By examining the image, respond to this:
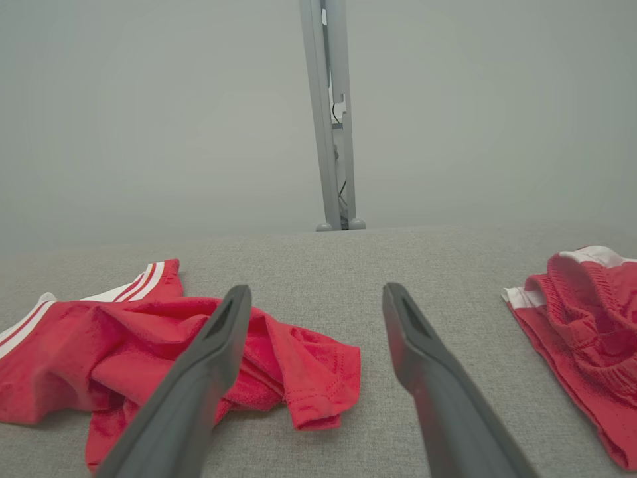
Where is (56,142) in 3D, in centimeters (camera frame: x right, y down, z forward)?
(-57.3, -21.1, 71.1)

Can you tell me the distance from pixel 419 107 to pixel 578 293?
0.487m

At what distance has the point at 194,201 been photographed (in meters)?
0.757

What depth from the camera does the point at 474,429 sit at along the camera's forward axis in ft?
0.194

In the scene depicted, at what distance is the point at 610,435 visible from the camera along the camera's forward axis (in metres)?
0.172

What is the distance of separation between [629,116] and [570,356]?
61.7 centimetres

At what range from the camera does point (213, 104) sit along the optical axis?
66.2 cm

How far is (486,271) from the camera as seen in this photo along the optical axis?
331 mm

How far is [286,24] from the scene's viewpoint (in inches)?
23.40

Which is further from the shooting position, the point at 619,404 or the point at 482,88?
the point at 482,88

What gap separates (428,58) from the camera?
600mm

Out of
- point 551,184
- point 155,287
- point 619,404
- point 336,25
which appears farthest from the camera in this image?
point 551,184

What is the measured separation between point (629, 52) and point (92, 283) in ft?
2.921

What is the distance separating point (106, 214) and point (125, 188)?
9.7 cm

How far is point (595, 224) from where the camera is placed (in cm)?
42.7

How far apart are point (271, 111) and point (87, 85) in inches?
14.58

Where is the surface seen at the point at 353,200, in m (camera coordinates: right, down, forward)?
(0.076, -0.086, 0.744)

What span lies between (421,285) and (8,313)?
0.459m

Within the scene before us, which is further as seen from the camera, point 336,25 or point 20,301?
point 336,25

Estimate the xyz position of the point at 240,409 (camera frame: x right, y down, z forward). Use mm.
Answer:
(-54, 118, 217)

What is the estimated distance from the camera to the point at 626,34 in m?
0.542

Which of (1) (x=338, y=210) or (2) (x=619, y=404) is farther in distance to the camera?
(1) (x=338, y=210)

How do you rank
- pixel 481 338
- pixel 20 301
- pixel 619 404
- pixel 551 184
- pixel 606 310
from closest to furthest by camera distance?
1. pixel 619 404
2. pixel 606 310
3. pixel 481 338
4. pixel 20 301
5. pixel 551 184
